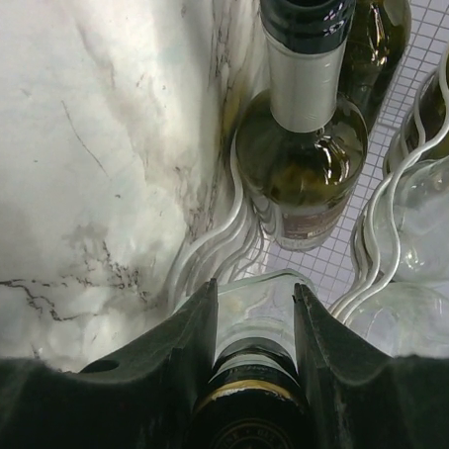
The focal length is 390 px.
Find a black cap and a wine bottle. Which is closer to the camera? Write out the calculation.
Black cap: at (310, 27), depth ≈ 11.5 cm
Wine bottle: at (302, 140), depth ≈ 18.5 cm
Comparison: 11.5 < 18.5
Answer: black cap
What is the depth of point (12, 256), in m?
0.103
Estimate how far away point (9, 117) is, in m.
0.087
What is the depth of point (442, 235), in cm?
20.4
